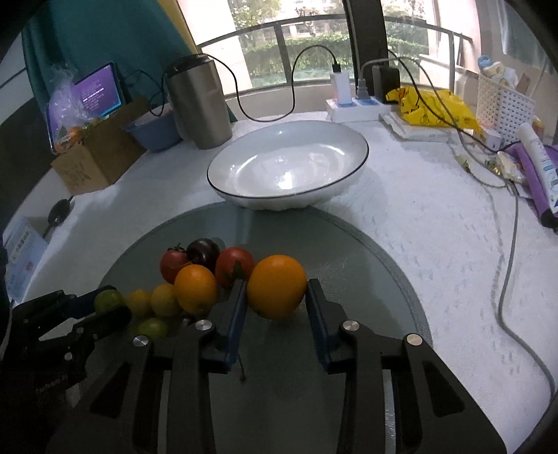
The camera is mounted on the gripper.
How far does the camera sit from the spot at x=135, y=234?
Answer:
23.0cm
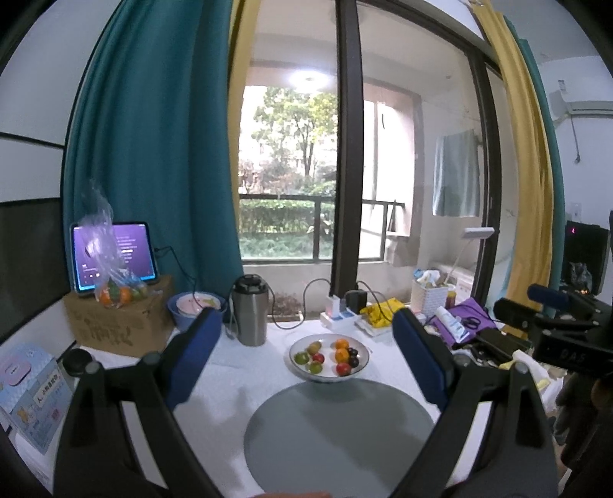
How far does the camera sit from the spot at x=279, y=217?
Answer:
77.1cm
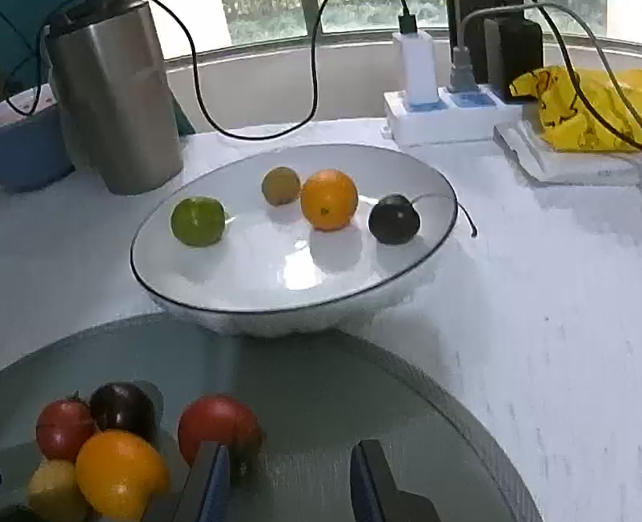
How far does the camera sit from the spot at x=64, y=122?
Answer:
36.3cm
